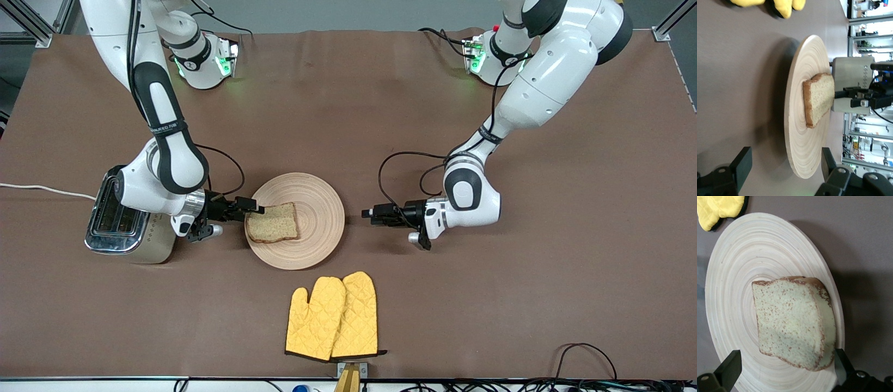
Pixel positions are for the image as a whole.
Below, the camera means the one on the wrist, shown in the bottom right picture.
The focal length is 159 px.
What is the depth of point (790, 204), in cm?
22.8
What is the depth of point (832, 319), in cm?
15.7
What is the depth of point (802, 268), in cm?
19.3
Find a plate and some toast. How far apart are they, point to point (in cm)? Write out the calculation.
Plate: pixel (736, 277), depth ≈ 29.1 cm
Toast: pixel (789, 326), depth ≈ 18.6 cm
Gap across the image ≈ 12.4 cm
Depth gap = 29.1 - 18.6 = 10.5 cm
Total distance = √(gap across the image² + depth gap²) = √(12.4² + 10.5²) = 16.2 cm
